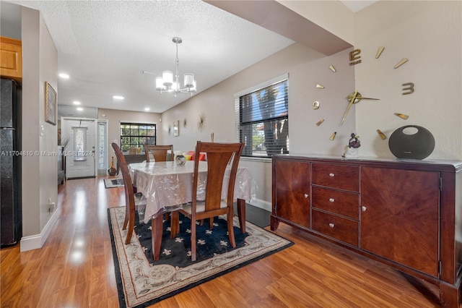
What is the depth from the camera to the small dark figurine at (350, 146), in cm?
198.4
